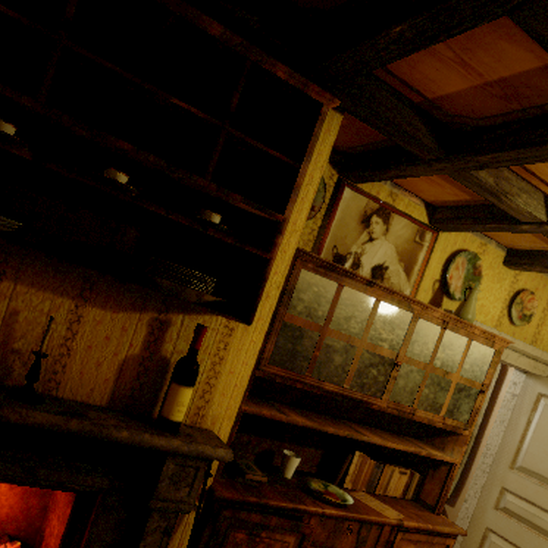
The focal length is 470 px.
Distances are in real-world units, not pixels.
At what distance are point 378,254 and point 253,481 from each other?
1.70 m

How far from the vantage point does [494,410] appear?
17.7 ft

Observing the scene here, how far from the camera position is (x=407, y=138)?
7.76 ft

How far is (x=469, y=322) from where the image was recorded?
309cm

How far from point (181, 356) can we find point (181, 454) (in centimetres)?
42

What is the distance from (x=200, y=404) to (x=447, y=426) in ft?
5.95

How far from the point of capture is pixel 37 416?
1.52 metres

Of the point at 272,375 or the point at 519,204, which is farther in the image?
the point at 519,204

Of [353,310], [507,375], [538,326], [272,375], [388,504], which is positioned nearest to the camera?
[272,375]

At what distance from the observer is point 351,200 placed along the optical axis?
315 centimetres

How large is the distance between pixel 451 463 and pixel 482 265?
1.45 m

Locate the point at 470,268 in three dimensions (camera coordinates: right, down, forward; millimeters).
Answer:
(1403, -17, 3773)

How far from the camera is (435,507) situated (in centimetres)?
323

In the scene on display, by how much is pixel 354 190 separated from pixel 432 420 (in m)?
1.53

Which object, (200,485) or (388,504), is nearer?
(200,485)

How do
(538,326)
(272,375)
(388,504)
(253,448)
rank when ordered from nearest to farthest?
1. (272,375)
2. (253,448)
3. (388,504)
4. (538,326)

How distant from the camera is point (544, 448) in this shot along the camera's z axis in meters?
4.07

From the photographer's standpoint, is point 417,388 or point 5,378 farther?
point 417,388

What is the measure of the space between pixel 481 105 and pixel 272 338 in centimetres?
133

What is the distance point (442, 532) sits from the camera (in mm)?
2994

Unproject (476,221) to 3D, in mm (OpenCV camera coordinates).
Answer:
(1221, -306, 3224)

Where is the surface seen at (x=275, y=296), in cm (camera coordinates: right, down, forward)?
(-1, 11, 226)

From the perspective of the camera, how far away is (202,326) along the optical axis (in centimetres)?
194
